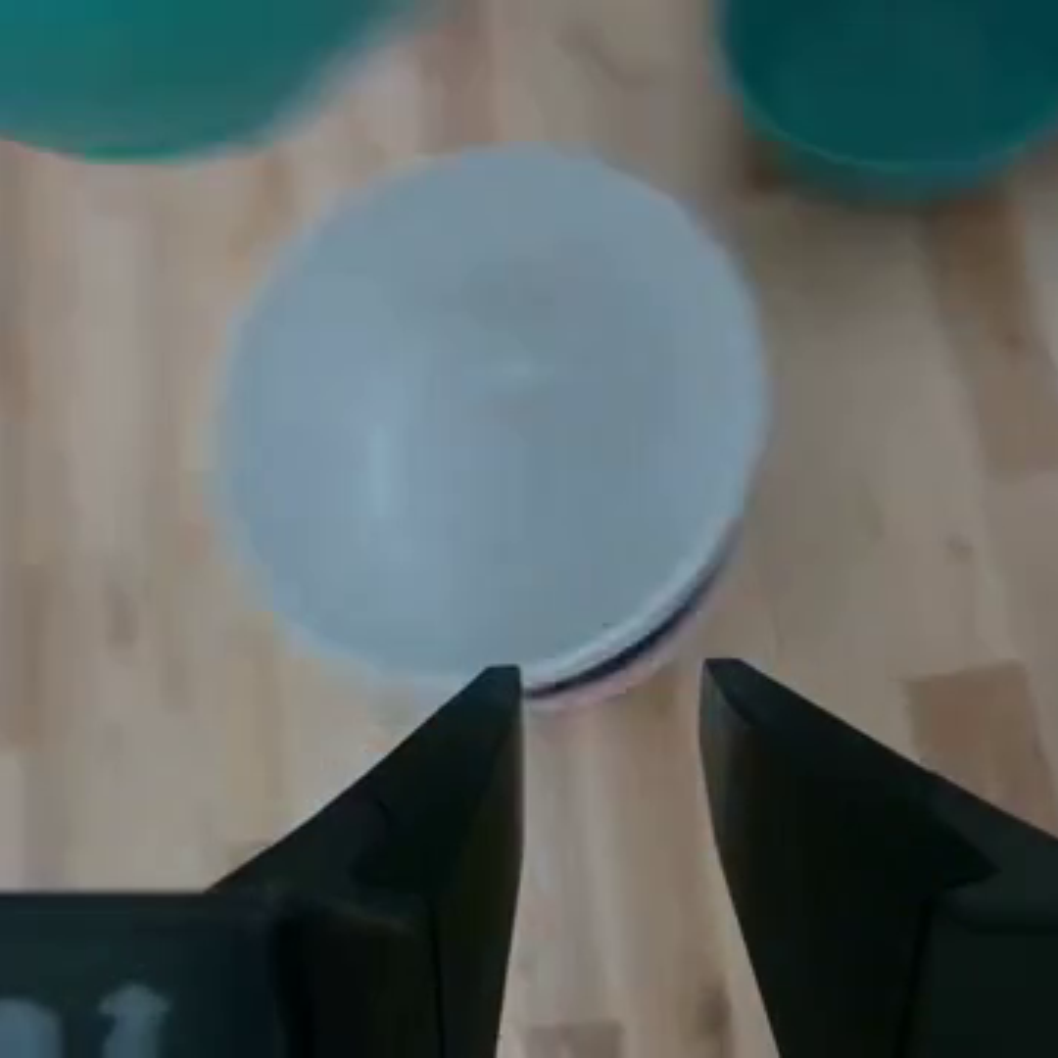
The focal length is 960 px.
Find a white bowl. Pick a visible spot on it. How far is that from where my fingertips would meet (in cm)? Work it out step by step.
Where the fingertips would meet: pixel (605, 705), depth ≈ 11.0 cm
White bowl: pixel (498, 407), depth ≈ 27.8 cm
Forward = object depth - fingertip depth = 27.8 - 11.0 = 16.8 cm
Right of the fingertips ≈ -1.6 cm
Down from the fingertips ≈ -5.7 cm
Straight-line distance = √(forward² + right² + down²) = √(16.8² + (-1.6)² + (-5.7)²) = 17.8 cm
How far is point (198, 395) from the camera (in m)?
0.47
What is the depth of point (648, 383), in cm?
25.6
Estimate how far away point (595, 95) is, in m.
0.46
